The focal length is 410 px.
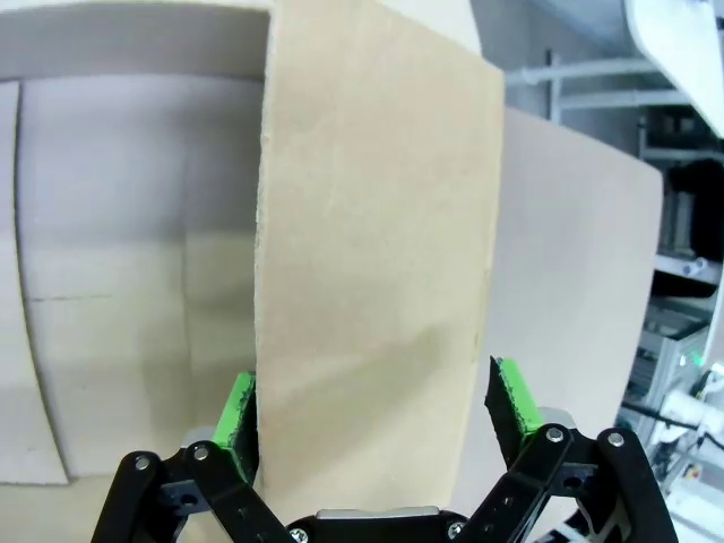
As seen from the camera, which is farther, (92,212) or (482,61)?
(92,212)

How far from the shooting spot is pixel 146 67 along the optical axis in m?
0.169

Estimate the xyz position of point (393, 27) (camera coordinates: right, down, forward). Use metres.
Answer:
(0.010, -0.082, 0.118)

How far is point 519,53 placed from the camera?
1.401 meters

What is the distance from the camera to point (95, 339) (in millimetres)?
199

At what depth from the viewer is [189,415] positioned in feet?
0.770

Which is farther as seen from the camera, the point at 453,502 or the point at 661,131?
the point at 661,131

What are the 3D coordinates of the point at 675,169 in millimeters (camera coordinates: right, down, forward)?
(1726, -609, 1751)

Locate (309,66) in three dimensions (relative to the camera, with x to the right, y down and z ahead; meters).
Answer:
(-0.015, -0.059, 0.103)

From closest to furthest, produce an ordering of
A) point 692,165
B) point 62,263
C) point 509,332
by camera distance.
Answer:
point 62,263 → point 509,332 → point 692,165

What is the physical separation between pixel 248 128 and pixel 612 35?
2.298m

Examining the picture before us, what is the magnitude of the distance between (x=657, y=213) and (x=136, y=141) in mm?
620

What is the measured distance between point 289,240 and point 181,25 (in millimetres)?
97

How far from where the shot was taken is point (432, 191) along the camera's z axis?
0.144 meters

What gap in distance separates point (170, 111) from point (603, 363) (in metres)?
0.552

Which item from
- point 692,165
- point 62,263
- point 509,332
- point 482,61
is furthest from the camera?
point 692,165

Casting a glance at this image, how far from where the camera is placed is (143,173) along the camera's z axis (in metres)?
0.195

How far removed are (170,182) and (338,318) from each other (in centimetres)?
13.9

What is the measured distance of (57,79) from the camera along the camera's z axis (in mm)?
156

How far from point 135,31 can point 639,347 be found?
1558 millimetres

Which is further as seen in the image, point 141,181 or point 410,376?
point 141,181

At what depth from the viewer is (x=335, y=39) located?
0.347 feet

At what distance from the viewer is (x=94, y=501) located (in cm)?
20.8
